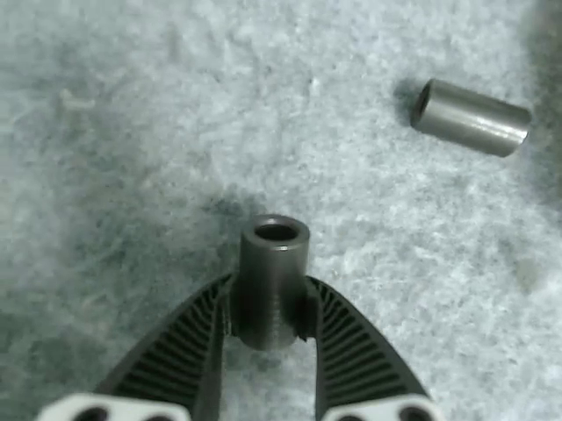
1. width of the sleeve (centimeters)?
2.0 centimeters
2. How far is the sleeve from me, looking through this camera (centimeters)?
9.7 centimeters
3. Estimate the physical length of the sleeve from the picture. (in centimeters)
3.6 centimeters
